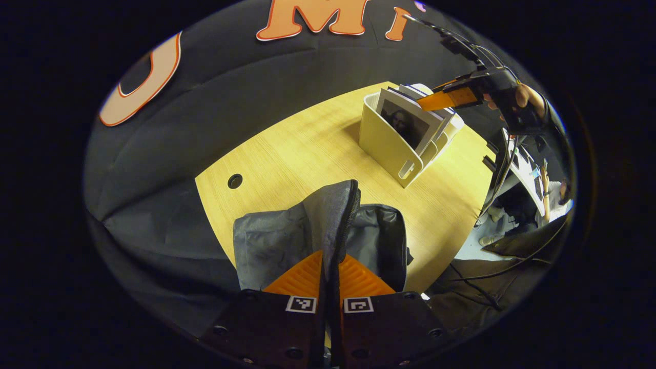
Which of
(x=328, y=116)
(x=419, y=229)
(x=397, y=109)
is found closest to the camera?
(x=397, y=109)

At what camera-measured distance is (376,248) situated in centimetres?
35.2

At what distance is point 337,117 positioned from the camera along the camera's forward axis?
0.570 meters

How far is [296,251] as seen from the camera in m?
0.343

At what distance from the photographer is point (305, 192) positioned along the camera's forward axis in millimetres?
436

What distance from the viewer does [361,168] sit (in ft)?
1.554

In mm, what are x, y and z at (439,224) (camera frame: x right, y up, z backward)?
(333, -120, -394)

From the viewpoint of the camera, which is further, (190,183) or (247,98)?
(190,183)

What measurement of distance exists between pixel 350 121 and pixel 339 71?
0.243 meters

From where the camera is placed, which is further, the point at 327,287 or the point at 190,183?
the point at 190,183

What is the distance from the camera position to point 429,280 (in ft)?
1.053

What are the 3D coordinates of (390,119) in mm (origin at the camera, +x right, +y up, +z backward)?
(156, 196, -353)

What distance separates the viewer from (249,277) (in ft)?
1.004

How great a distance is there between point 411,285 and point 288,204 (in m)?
0.420

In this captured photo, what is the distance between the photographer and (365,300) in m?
0.063

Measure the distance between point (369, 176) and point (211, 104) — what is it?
51.0 centimetres

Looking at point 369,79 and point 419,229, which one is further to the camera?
point 369,79

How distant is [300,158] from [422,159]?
1.211 feet

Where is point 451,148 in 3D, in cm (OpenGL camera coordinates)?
(52.9, 19.7, -52.9)

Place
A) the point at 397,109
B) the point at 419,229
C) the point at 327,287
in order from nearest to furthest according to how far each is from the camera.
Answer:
the point at 327,287 → the point at 397,109 → the point at 419,229

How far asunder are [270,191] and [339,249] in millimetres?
365

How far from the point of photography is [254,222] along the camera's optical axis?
37.0cm

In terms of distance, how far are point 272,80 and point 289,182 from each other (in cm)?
35.6
